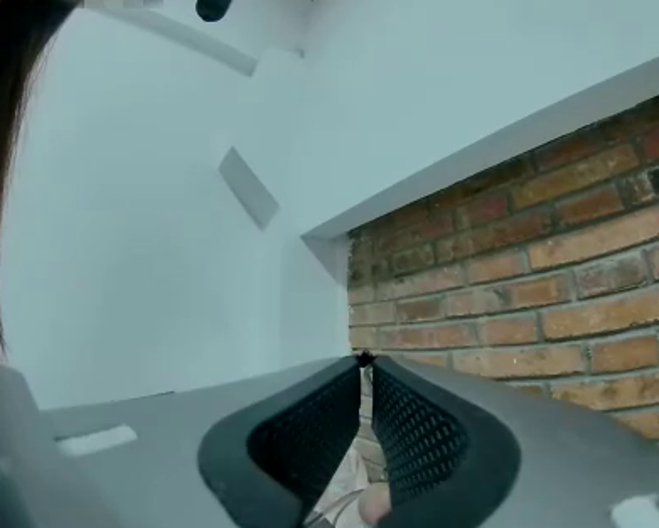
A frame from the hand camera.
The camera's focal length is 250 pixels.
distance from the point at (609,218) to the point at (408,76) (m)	0.468
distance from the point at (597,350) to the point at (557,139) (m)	0.376
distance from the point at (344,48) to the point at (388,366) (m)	0.956
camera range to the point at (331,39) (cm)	77.9
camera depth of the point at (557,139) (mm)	318
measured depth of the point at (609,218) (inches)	9.9
